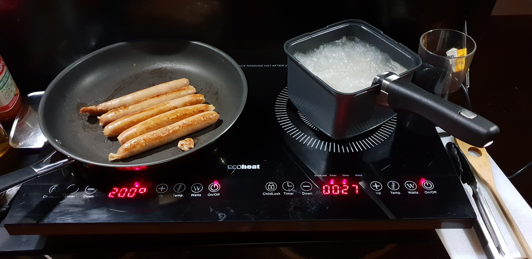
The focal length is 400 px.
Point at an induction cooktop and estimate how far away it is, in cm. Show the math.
Pixel: (260, 181)
Edge pixels: (14, 200), (451, 168)
Span in pixels = √((451 - 14)² + (200 - 168)²) = 438 px
Actual span ≈ 55.0 cm
Distance = focal length · actual span / span in pixels = 400 · 55.0 / 438 = 50.2 cm
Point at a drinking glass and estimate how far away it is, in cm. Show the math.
Pixel: (443, 61)
Edge pixels: (431, 92), (455, 30)
Span in pixels = √((455 - 431)² + (92 - 30)²) = 66 px
Actual span ≈ 10.7 cm
Distance = focal length · actual span / span in pixels = 400 · 10.7 / 66 = 64.8 cm
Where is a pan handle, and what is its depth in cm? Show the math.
Pixel: (435, 110)
Edge pixels: (374, 80), (493, 138)
Span in pixels = √((493 - 374)² + (138 - 80)²) = 132 px
Actual span ≈ 14.5 cm
Distance = focal length · actual span / span in pixels = 400 · 14.5 / 132 = 43.9 cm
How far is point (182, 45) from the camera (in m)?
0.678
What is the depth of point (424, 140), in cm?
56.7
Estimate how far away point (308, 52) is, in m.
0.600
